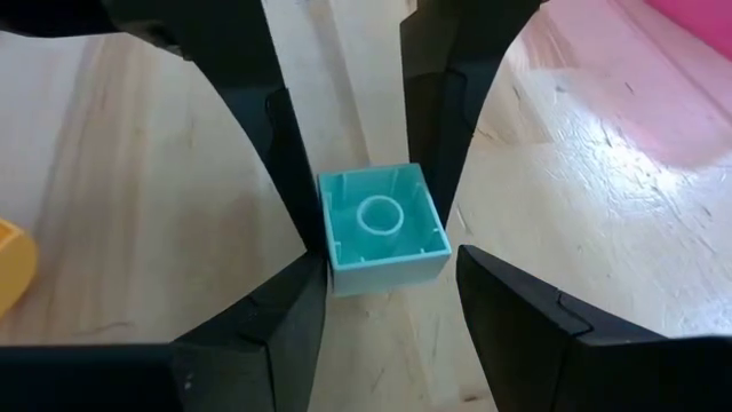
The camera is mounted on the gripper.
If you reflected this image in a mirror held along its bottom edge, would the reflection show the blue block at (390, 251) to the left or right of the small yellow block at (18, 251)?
right

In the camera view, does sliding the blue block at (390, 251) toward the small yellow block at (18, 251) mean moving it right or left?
left

